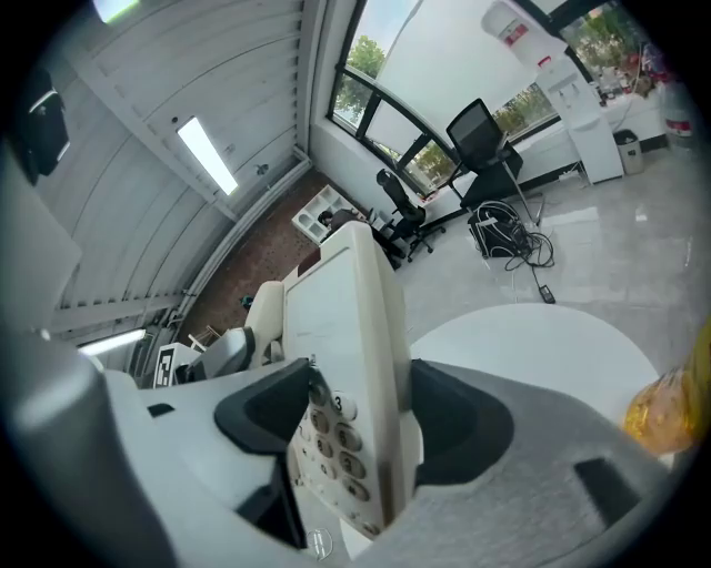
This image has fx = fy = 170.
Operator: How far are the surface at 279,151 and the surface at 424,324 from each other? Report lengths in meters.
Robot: The distance is about 3.515 meters.
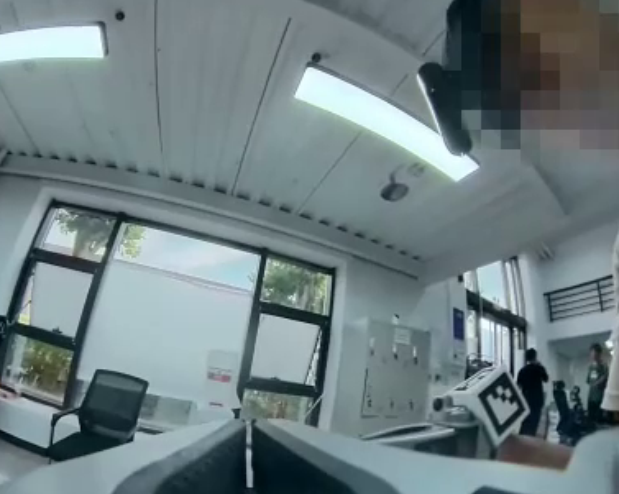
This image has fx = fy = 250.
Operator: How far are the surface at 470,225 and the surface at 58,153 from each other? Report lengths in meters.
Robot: The distance is about 4.424 meters.
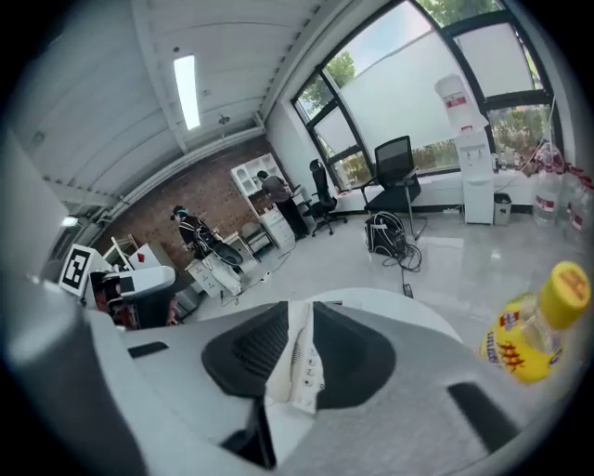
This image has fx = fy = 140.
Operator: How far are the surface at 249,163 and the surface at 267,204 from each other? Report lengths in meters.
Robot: The distance is about 1.028 meters.
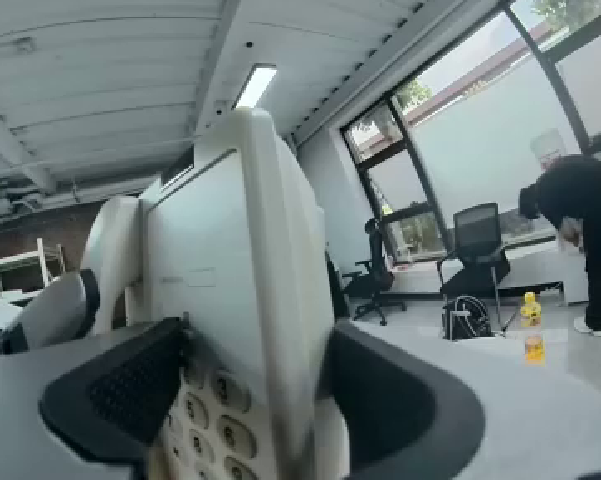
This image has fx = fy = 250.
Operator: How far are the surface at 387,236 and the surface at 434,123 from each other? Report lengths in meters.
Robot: The distance is about 1.684 meters.
